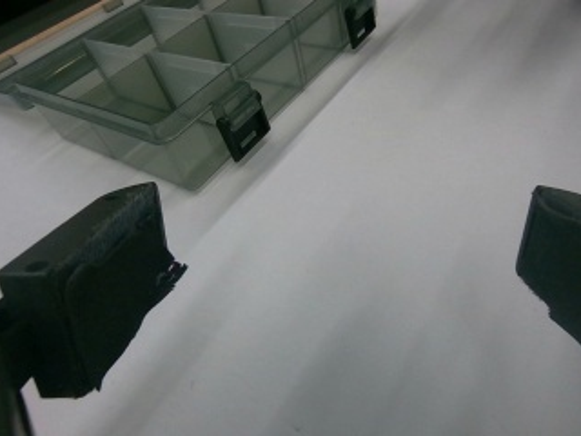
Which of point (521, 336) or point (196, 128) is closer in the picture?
point (521, 336)

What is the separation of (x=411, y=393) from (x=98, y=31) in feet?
0.888

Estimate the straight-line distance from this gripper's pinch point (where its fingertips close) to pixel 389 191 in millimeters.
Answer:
72

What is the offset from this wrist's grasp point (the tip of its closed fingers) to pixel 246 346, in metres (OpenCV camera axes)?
(-0.027, 0.049, 0.031)

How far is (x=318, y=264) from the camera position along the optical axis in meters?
0.154

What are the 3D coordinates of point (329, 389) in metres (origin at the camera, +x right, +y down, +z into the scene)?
(0.012, 0.053, 0.122)

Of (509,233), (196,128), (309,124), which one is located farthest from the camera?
(309,124)

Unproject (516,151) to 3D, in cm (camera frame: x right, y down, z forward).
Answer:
(10.2, -3.0, 17.1)

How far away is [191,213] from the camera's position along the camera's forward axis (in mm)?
189

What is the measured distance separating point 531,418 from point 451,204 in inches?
3.24

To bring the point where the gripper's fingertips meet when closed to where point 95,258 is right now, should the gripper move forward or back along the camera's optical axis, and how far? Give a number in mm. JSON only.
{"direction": "back", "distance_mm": 33}

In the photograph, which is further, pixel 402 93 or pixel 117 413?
pixel 402 93

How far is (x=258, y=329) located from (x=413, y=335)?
0.053 metres

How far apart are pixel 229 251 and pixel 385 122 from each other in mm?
105

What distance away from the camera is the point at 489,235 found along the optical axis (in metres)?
0.146

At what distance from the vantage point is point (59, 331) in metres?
0.067

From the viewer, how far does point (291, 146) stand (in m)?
0.206

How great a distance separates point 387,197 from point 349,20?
0.130 m

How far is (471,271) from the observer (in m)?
0.138

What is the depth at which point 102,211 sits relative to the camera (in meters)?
0.084

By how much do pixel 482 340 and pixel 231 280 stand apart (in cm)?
9.3

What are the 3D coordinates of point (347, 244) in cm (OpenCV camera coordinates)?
(2.3, 1.1, 15.8)

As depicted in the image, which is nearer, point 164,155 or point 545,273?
point 545,273

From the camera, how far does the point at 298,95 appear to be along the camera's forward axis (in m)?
0.235

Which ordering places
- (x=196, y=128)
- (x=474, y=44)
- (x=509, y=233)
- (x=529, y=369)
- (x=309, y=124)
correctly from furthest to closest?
1. (x=474, y=44)
2. (x=309, y=124)
3. (x=196, y=128)
4. (x=509, y=233)
5. (x=529, y=369)

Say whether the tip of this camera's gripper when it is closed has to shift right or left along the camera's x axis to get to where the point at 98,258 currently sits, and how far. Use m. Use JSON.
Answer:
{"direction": "left", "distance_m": 0.047}

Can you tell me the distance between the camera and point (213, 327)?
14.6 cm
